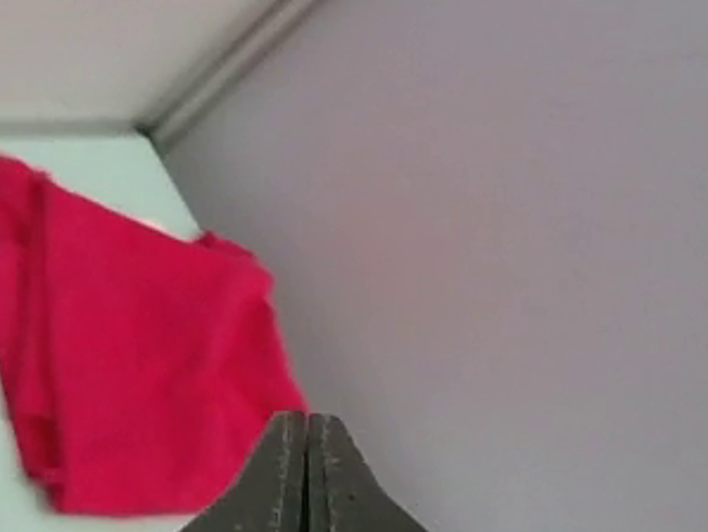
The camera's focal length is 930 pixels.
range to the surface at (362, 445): 0.760 m.
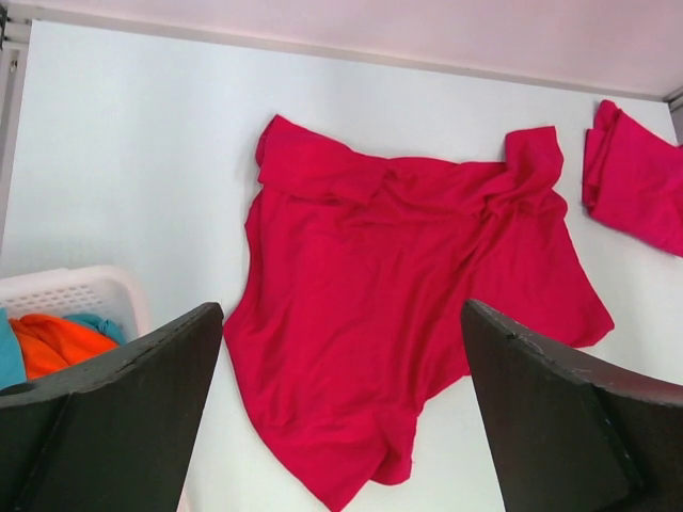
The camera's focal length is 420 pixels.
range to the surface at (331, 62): 0.645 m.
